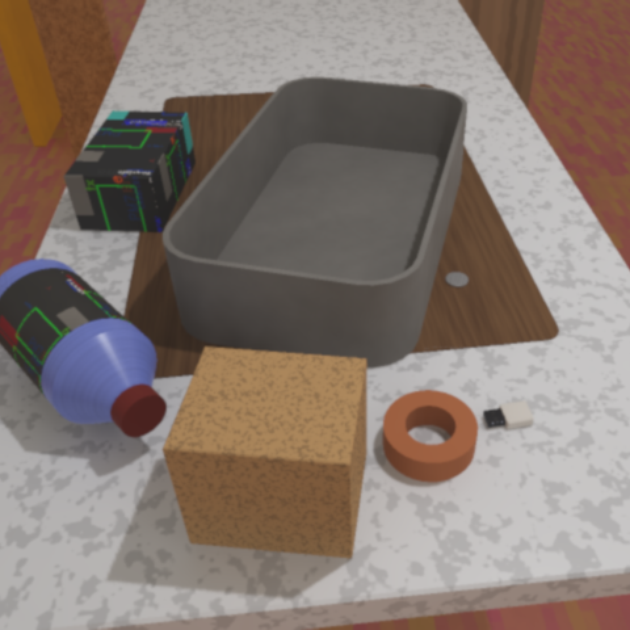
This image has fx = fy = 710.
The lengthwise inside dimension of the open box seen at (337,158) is 31.7cm.
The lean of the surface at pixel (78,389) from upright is 26°.
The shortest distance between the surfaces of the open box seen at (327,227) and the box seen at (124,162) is 6.1cm.
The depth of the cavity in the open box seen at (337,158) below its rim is 7.1cm.
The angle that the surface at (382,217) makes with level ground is 0°.
